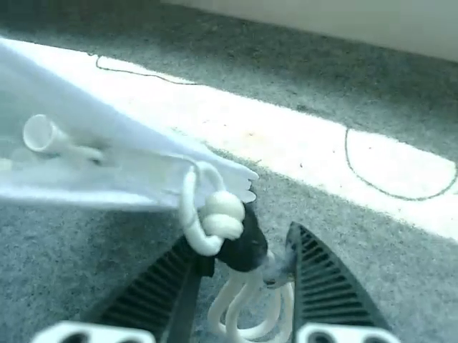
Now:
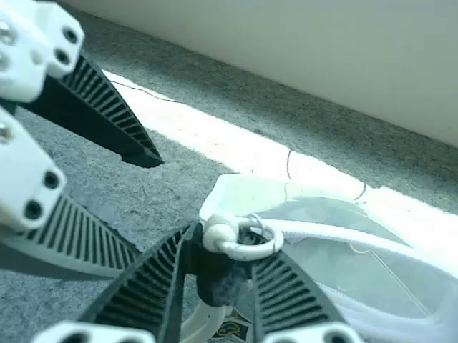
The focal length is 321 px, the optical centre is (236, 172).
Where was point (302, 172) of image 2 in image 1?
[367, 158]
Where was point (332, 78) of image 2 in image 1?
[393, 19]
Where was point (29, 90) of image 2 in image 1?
out of view
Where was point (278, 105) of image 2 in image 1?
[324, 66]
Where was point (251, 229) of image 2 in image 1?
moved
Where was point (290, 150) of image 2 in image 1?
[348, 128]
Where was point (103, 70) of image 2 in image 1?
[109, 58]
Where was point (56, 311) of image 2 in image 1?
out of view
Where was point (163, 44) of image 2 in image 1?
[174, 11]
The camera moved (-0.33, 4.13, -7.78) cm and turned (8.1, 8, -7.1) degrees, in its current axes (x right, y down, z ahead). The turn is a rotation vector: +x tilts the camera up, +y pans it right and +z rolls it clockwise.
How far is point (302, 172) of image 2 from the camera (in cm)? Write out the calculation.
Match in image 1: (367, 158)
Lens distortion: small
Without the rotation = (367, 158) rotated by (-8.1, -8, 7.1) degrees = (316, 216)
Shift in y = 216 − 172 = 44 px
Pixels from centre = 216 − 172 = 44 px
Depth = (focal length × move down − pixels from centre × move ahead) / shift = (321 × 4.13 − 44 × (-7.78)) / 44 = (1325.73 − (-342.32)) / 44 = 1668.05 / 44 = 37.9 cm
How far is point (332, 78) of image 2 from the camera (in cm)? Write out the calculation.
Match in image 1: (393, 19)
Lens distortion: small
Without the rotation = (393, 19) rotated by (-8.1, -8, 7.1) degrees = (348, 94)
Shift in x = 348 − 332 = 16 px
Pixels from centre = 348 − 236 = 112 px
Depth = (focal length × move right − pixels from centre × move ahead) / shift = (321 × (-0.33) − 112 × (-7.78)) / 16 = (-105.93 − (-871.36)) / 16 = 765.43 / 16 = 47.8 cm
